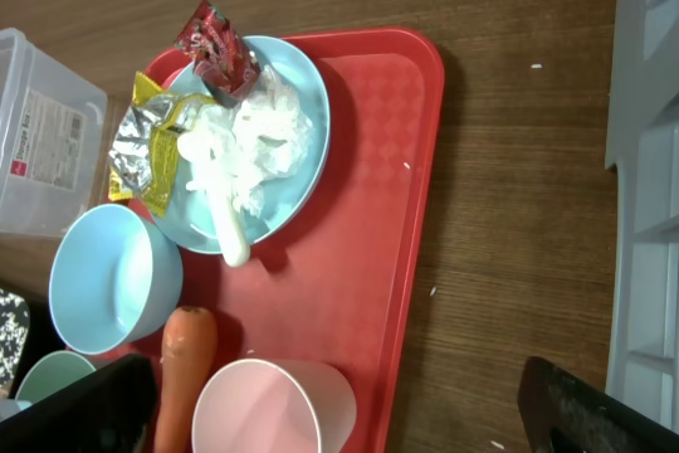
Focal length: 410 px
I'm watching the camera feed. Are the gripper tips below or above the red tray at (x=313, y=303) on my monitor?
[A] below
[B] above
A

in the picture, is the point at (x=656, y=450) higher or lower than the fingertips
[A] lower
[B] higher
A

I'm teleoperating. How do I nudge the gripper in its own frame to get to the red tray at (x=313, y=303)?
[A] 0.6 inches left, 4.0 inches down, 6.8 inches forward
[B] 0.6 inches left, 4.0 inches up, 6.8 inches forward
A

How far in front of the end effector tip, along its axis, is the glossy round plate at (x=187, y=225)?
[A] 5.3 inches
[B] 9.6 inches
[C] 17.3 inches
B

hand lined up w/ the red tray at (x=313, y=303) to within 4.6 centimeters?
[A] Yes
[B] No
B

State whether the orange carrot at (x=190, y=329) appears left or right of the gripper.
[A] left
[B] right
A

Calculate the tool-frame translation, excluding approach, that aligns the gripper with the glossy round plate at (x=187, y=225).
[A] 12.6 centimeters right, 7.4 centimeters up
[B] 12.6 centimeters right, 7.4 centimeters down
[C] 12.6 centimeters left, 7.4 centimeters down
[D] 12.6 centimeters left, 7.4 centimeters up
C

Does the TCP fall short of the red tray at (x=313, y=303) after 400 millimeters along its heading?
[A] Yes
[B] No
B

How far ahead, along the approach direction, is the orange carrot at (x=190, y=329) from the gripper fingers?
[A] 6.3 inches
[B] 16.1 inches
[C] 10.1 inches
A

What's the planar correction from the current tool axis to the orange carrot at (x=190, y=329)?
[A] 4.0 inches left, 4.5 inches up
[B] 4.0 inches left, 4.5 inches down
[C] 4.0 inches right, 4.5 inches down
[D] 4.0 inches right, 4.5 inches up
B

